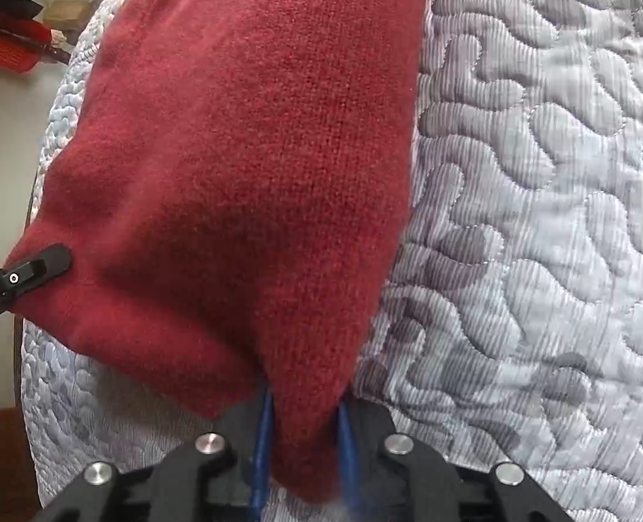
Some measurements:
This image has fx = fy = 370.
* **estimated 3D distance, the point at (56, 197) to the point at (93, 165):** 4 centimetres
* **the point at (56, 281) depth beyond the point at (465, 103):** 3 centimetres
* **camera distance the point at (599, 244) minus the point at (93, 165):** -6 centimetres
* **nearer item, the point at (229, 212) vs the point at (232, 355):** The point at (229, 212)
